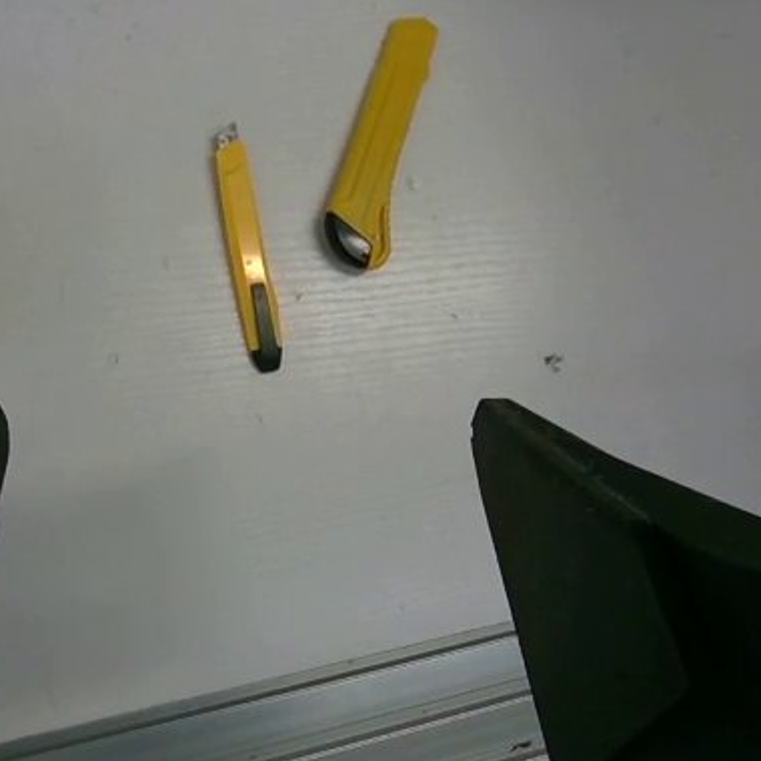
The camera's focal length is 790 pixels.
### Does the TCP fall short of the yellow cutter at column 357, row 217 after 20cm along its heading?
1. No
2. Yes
1

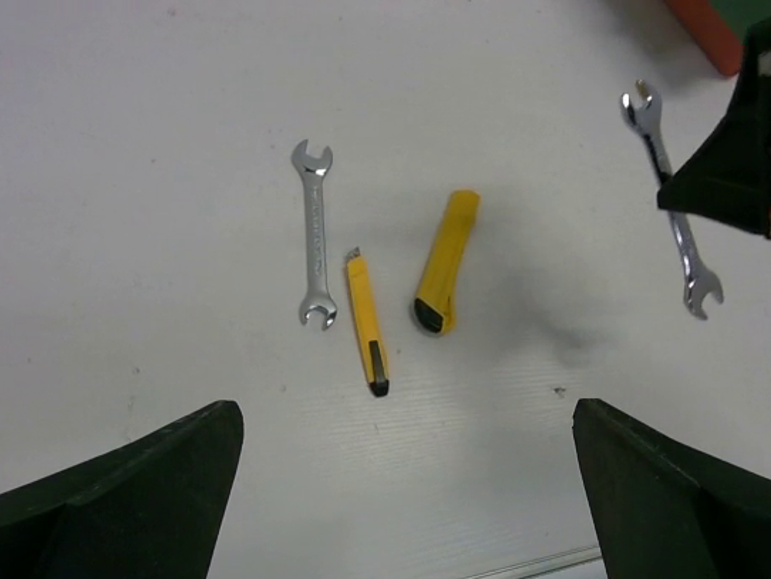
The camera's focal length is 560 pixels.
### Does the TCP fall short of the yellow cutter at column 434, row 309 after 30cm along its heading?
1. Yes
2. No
2

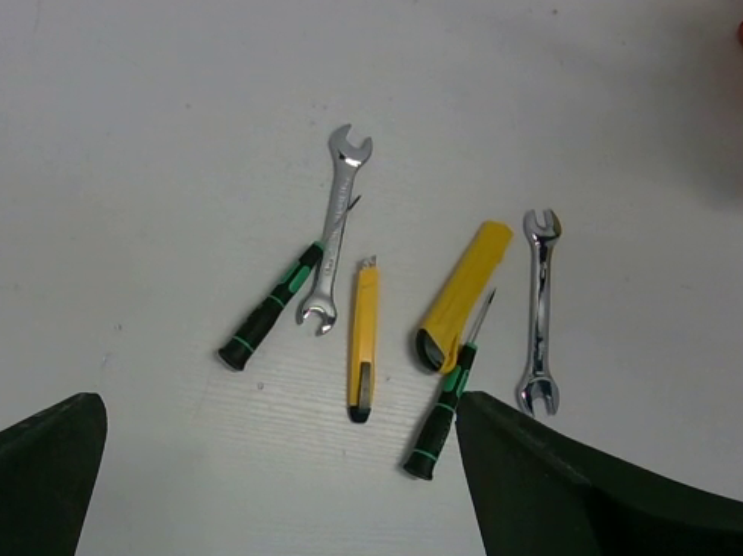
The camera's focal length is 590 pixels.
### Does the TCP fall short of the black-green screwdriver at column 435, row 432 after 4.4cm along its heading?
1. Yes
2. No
1

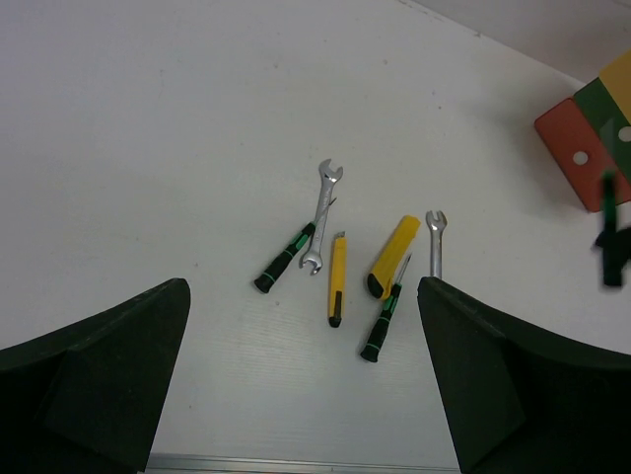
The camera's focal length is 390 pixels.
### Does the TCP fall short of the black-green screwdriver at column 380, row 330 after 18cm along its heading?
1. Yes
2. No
2

